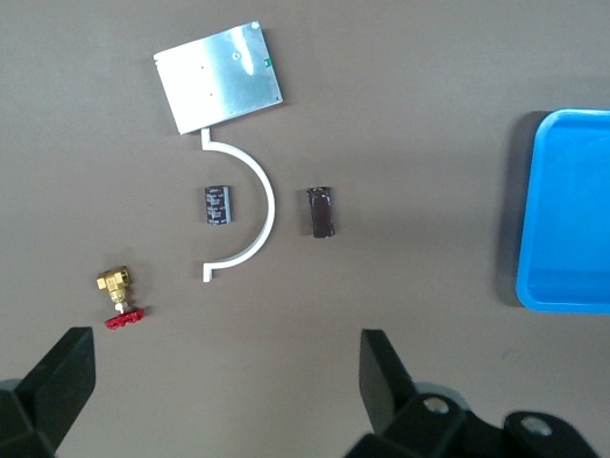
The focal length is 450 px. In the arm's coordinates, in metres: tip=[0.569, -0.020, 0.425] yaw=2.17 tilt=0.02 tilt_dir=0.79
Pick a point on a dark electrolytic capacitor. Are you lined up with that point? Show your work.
Dark electrolytic capacitor: at (319, 196)
Going straight down, the gripper lands at: (246, 194)
Offset right in the picture ≈ 0.092 m
Offset up in the picture ≈ -0.001 m
Picture right, in the arm's axes = (cos(yaw), sin(yaw)) = (cos(2.17), sin(2.17)) = (-0.564, 0.826)
Picture up, in the arm's axes = (-sin(yaw), cos(yaw)) = (-0.826, -0.564)
Move = offset right · picture right + offset up · picture up = 0.092 · (-0.564, 0.826) + (-0.001) · (-0.826, -0.564) = (-0.051, 0.077) m
New position = tip + move = (0.569, -0.020) + (-0.051, 0.077) = (0.518, 0.057) m
Distance to move = √((-0.051)² + 0.077²) = 0.092 m
Lined up (within 0.02 m)? 0.092 ≥ 0.02, so no
